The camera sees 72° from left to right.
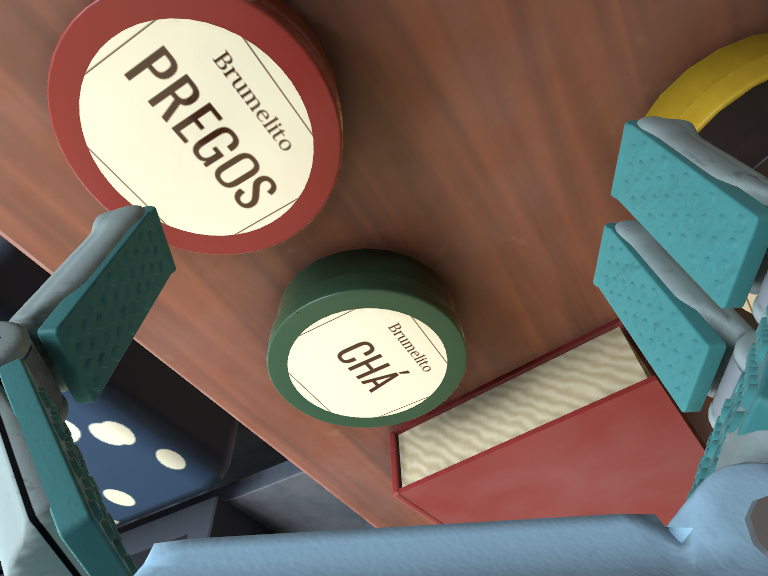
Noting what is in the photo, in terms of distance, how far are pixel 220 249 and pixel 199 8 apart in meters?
0.074

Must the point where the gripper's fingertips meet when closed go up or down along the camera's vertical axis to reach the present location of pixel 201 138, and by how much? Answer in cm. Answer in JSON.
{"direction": "up", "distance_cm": 3.0}

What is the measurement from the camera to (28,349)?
8.9 cm

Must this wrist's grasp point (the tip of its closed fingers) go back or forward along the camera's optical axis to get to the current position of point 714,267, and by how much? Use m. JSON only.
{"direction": "back", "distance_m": 0.037}

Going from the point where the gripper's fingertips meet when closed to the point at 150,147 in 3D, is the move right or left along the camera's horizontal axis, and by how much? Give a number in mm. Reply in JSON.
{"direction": "left", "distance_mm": 69}

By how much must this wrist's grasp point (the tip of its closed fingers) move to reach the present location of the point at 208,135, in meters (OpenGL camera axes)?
(-0.052, 0.031, -0.025)

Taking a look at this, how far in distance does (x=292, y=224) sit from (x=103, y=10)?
76mm

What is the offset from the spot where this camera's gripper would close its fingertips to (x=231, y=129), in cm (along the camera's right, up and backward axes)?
(-4.5, 3.2, -2.5)

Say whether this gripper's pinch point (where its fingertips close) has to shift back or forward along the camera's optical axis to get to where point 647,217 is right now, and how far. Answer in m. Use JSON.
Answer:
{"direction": "back", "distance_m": 0.017}

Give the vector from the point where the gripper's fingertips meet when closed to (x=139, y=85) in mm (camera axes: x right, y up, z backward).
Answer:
(-67, 42, -16)

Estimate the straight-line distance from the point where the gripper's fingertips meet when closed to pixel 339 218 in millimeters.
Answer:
82

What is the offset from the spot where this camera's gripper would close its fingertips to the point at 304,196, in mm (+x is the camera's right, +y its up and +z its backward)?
(-26, 15, -40)

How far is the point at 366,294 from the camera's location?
19.6 cm

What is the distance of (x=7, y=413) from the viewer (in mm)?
75

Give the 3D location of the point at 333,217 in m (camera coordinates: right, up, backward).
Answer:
(-0.020, 0.028, -0.208)

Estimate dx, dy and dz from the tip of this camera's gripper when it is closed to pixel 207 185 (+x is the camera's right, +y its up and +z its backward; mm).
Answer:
(-55, 18, -35)

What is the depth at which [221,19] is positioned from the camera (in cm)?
13.6

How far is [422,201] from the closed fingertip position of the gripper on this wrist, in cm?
7.9

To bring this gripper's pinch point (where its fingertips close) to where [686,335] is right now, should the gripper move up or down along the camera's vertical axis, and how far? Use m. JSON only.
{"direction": "down", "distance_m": 0.023}

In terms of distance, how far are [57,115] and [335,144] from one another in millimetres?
78
